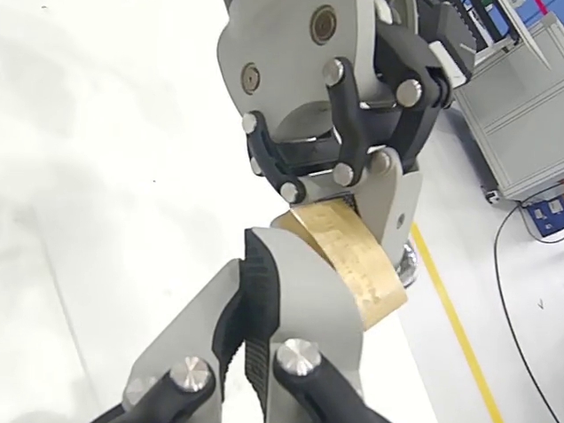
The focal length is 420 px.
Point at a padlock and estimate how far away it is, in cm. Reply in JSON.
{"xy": [354, 261], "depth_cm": 14.9}
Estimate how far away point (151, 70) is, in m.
0.427
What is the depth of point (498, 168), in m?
2.978
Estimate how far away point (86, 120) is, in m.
0.360
